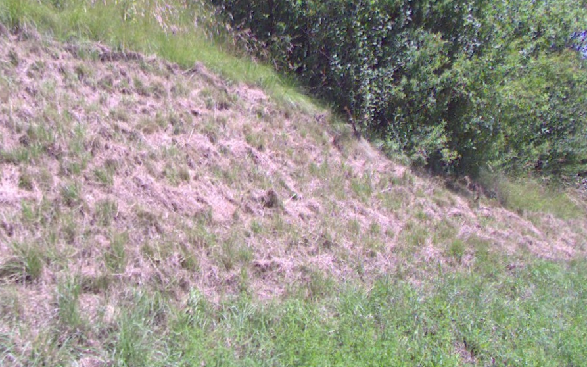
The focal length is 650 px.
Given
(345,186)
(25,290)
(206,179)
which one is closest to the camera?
(25,290)

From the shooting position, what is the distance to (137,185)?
4.79 metres

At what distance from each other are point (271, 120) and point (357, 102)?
7.08 ft

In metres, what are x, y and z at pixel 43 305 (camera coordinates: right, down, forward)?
(-1.27, 0.60, 3.16)

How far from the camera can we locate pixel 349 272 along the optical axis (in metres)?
5.12

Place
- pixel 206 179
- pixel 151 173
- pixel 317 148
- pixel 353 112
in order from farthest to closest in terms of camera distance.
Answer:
pixel 353 112 > pixel 317 148 > pixel 206 179 > pixel 151 173

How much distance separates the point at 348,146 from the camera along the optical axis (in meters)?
8.60

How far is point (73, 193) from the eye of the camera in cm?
418

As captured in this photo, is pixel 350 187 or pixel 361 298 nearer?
pixel 361 298

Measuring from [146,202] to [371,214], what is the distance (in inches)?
108

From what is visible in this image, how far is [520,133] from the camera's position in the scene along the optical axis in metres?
13.9

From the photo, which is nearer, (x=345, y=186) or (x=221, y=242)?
(x=221, y=242)

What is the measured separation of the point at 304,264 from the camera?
4.96m

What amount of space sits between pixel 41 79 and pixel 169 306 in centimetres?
302

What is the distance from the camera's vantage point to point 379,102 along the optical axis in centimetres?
930

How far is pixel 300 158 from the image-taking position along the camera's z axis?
24.2ft

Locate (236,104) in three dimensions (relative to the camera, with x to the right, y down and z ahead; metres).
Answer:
(-0.68, -0.89, 7.76)

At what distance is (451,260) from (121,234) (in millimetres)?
3625

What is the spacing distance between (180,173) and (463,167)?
666 cm

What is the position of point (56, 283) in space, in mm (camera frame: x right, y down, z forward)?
(-1253, 506, 3303)

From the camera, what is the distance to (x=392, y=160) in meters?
8.99

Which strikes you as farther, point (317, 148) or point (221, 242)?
point (317, 148)

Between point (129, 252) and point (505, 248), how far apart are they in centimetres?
508
